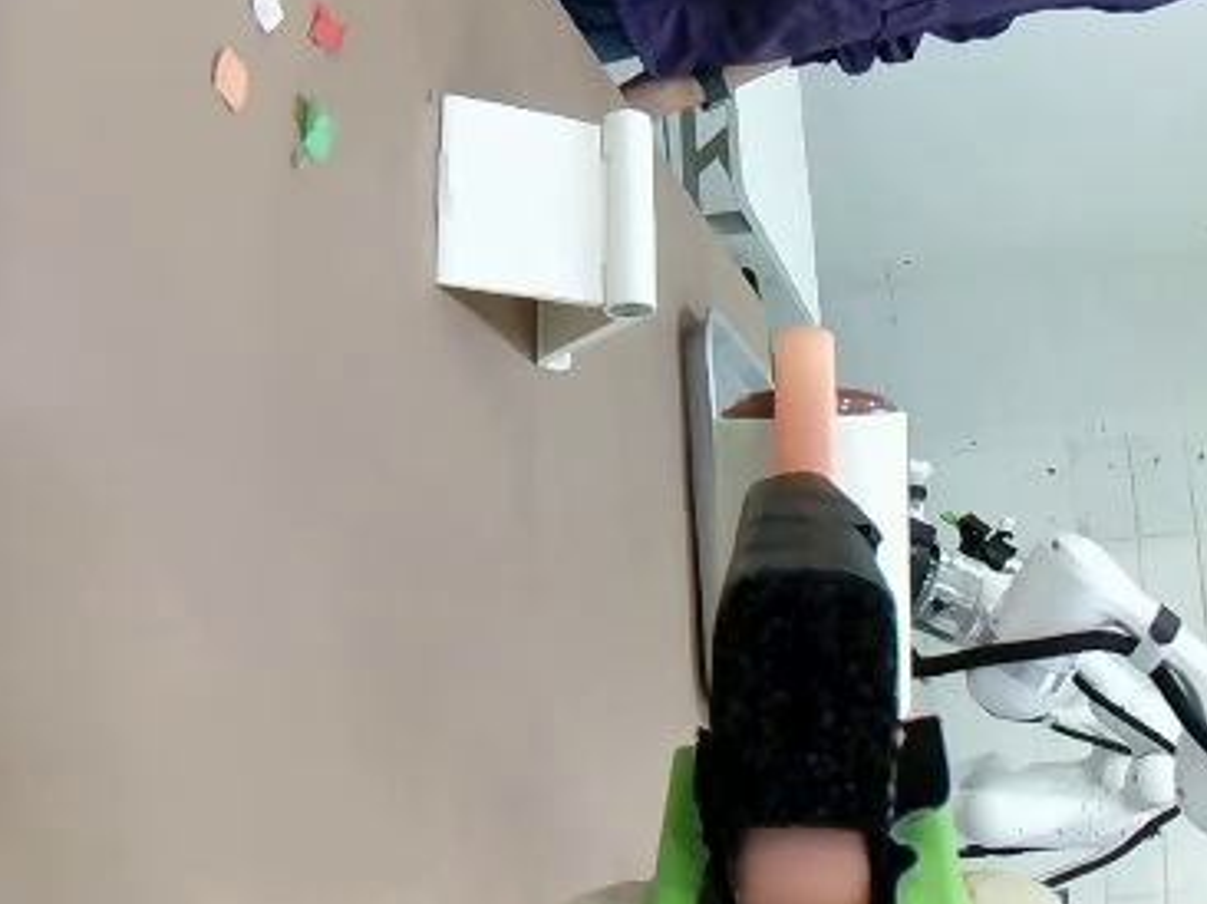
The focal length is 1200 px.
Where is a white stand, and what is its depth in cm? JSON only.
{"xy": [549, 199], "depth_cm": 58.8}
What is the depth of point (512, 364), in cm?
63.5
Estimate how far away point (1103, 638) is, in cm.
100.4
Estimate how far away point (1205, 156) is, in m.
3.534
